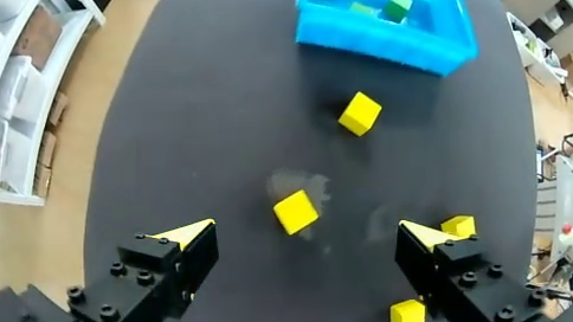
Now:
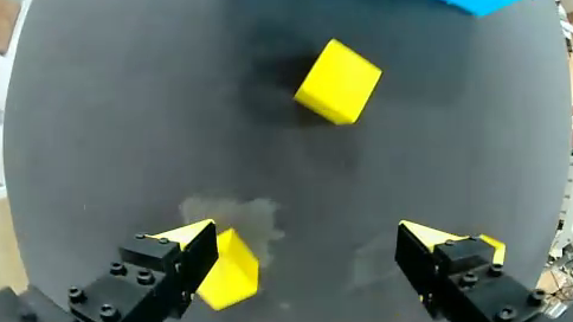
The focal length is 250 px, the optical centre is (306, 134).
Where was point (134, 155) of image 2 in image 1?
[242, 145]
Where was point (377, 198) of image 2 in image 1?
[382, 180]
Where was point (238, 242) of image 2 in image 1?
[304, 198]
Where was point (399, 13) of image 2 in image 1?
[393, 79]
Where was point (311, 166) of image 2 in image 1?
[346, 158]
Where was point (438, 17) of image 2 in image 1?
[417, 79]
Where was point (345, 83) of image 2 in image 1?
[363, 114]
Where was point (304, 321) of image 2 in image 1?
[338, 267]
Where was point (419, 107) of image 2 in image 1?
[404, 130]
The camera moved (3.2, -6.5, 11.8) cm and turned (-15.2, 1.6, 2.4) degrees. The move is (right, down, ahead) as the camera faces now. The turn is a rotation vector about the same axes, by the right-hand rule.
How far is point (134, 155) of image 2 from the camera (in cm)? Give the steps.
In image 1: (242, 145)
Lens distortion: too large to triangulate
Depth by eye ≈ 12.7 cm
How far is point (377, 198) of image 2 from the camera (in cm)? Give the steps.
In image 1: (382, 180)
Lens distortion: small
With the camera's turn undone = (382, 180) rotated by (15.2, -1.6, -2.4) degrees = (374, 110)
Shift in y = 110 - 198 = -88 px
Pixels from centre = 110 - 134 = -24 px
Depth = (focal length × move down - pixels from centre × move ahead) / shift = (250 × (-6.5) - (-24) × 11.8) / (-88) = (-1625 - (-283.2)) / (-88) = -1341.8 / (-88) = 15.2 cm
